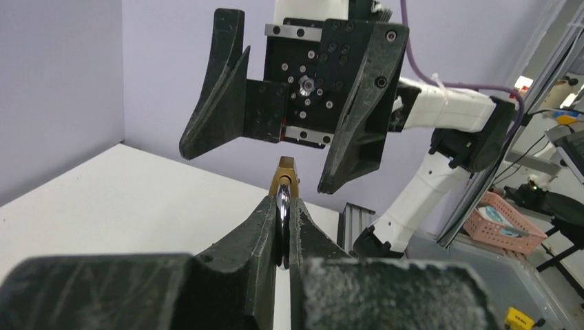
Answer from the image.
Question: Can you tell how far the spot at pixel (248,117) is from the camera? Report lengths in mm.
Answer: about 258mm

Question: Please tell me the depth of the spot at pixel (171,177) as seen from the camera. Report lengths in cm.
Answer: about 82.1cm

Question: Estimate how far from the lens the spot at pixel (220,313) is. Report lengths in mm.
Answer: about 45mm

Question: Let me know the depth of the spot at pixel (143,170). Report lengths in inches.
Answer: about 32.2in

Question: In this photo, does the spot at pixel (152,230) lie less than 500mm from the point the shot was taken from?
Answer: no

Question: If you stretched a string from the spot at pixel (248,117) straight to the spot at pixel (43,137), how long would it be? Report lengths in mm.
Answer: about 657mm

